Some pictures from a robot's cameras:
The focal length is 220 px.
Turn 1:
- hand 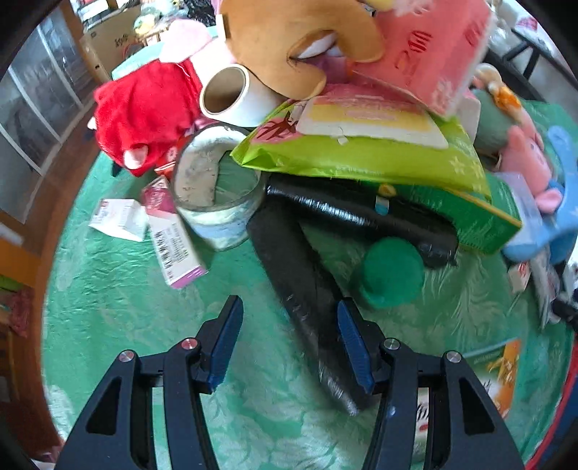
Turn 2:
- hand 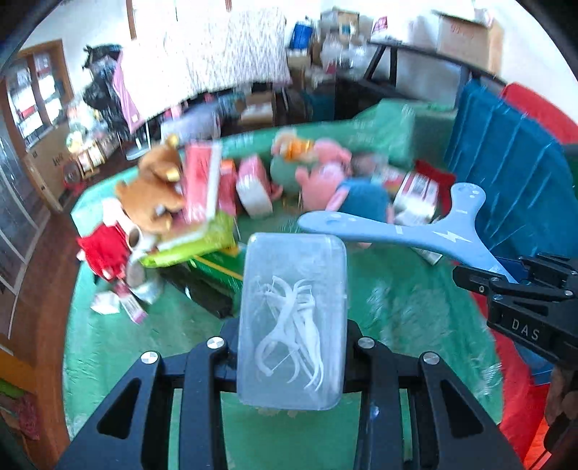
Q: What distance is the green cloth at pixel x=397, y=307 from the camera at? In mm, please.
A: 298 millimetres
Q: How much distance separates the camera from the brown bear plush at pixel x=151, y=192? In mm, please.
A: 294 millimetres
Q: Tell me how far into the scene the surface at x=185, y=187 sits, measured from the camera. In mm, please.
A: 295 millimetres
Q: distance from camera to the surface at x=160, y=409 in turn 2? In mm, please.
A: 50 millimetres
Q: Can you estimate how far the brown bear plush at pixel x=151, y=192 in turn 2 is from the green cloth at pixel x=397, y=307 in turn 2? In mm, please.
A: 419 millimetres
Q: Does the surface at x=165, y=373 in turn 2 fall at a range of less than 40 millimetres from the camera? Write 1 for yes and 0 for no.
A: 0
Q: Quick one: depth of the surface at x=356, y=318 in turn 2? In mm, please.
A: 296 millimetres
